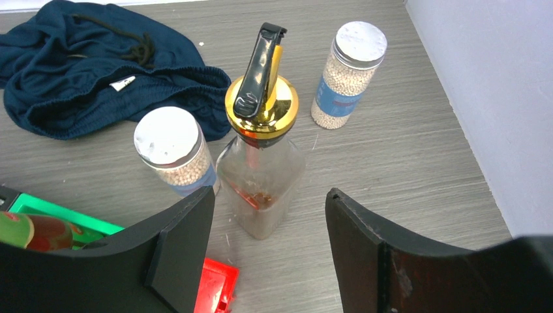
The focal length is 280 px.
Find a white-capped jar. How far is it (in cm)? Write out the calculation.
Location: (169, 141)
Opposite edges: (149, 165), (206, 143)
Apparent size = sqrt((206 - 149)**2 + (165 - 143)**2) = 61 px
True size ~ 5.3 cm
Depth = focal length * true size / apparent size = 280 * 5.3 / 61 = 24.3 cm
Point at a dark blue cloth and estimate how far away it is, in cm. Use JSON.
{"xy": [62, 100], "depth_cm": 36.1}
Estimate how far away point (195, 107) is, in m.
0.392
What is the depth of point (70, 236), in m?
0.269
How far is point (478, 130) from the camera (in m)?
0.432
